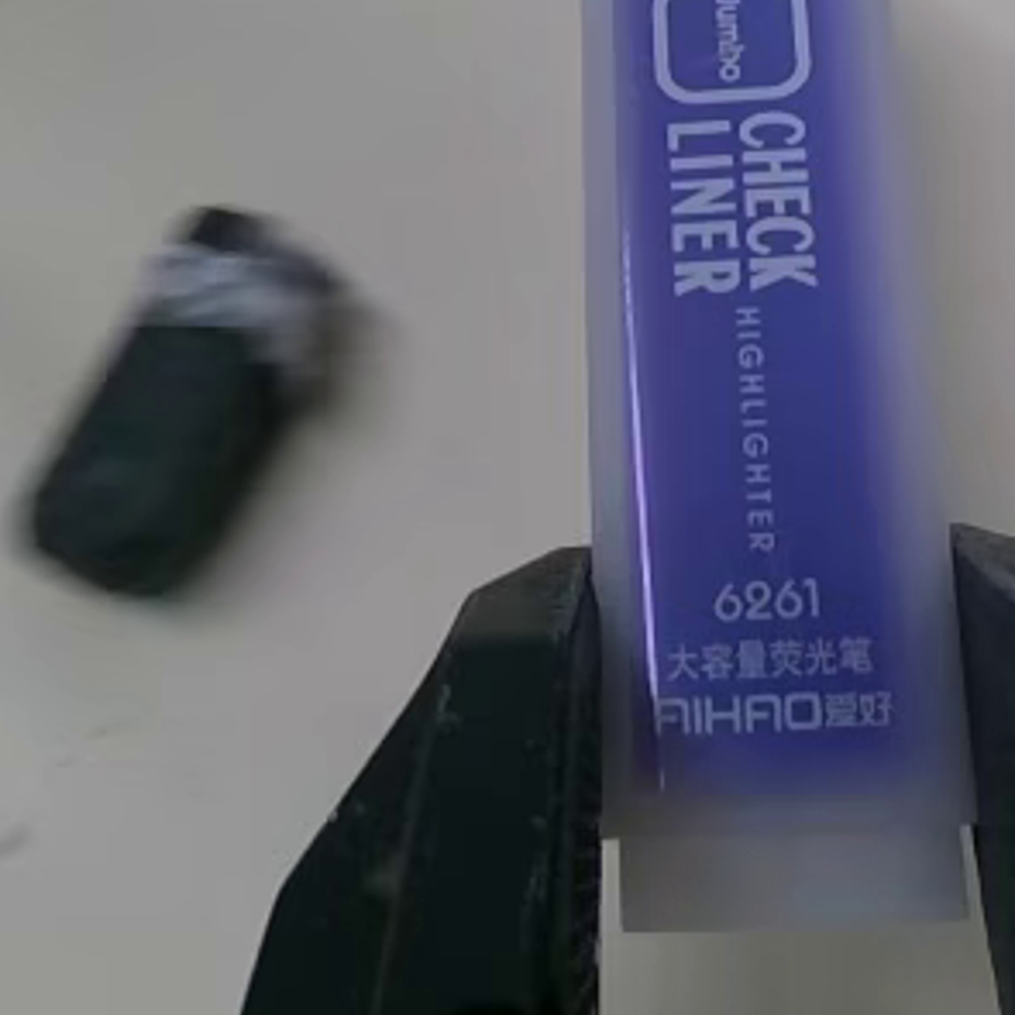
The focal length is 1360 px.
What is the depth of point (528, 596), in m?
0.09
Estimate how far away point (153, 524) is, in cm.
13.6
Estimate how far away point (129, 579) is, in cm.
13.6
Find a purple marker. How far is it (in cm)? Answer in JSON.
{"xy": [782, 703], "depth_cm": 8.8}
